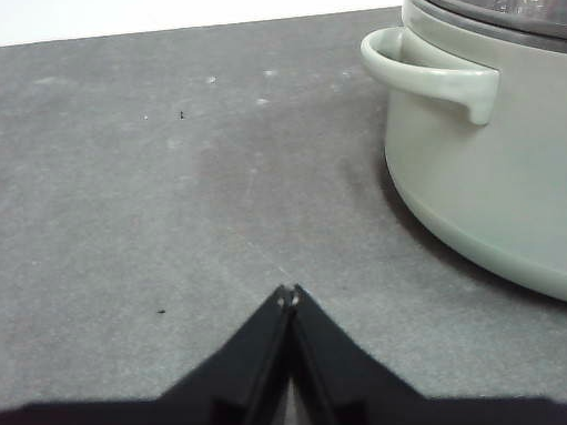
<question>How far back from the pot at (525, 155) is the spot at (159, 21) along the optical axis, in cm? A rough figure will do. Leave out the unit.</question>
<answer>49</answer>
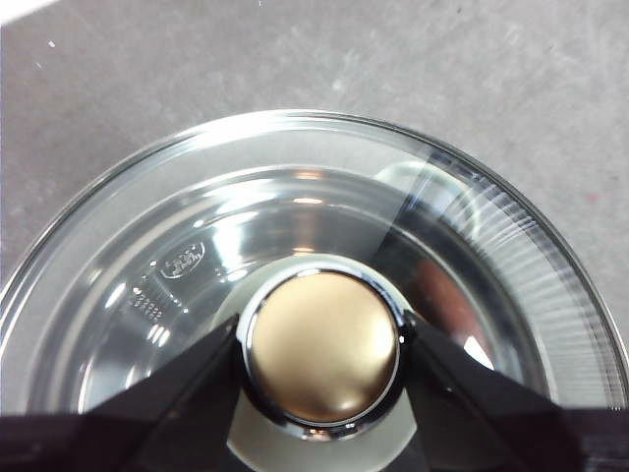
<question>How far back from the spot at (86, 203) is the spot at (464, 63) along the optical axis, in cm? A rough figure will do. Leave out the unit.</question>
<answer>30</answer>
